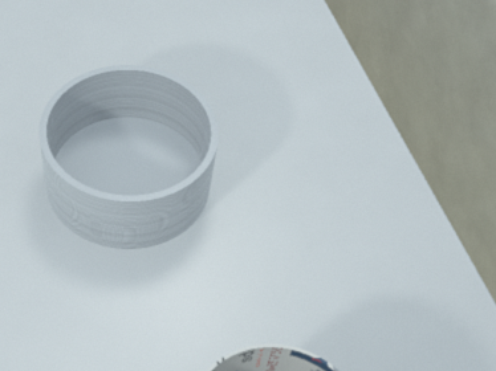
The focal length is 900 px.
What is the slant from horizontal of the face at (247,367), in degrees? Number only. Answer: 89
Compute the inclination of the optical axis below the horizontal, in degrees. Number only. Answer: 52
